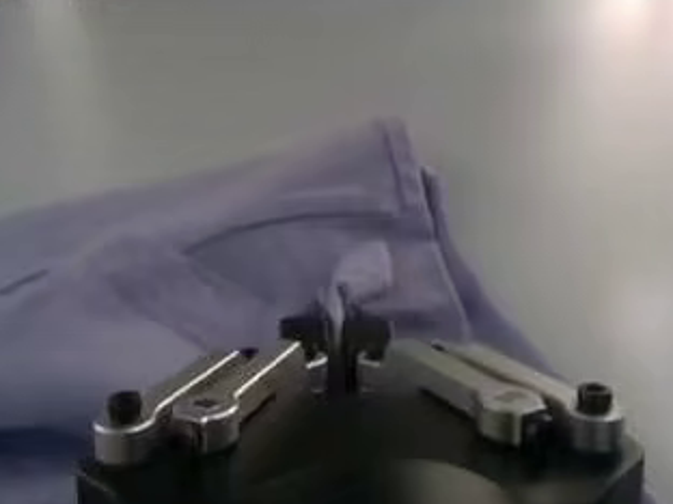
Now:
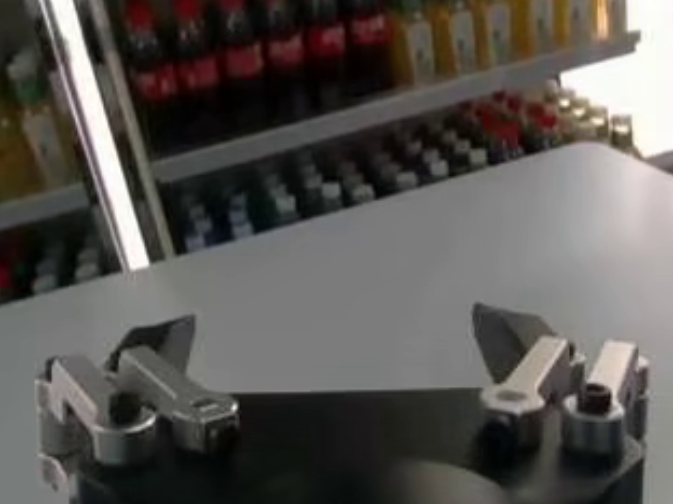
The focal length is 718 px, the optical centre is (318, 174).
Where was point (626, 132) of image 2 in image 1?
out of view
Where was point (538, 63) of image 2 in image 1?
out of view
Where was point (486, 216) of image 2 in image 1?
out of view
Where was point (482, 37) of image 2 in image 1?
out of view
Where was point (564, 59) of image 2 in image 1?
out of view
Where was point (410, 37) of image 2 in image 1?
out of view
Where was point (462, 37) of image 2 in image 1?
out of view
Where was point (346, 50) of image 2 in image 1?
out of view
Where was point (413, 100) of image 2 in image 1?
out of view
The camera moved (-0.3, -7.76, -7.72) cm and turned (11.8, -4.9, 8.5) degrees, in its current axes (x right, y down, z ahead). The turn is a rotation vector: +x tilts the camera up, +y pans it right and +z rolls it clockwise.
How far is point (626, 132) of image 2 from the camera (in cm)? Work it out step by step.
Match in image 1: out of view, so can't triangulate
Estimated depth ~ 130.0 cm
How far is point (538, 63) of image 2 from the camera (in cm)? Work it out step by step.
Match in image 1: out of view, so can't triangulate
Estimated depth ~ 122.1 cm
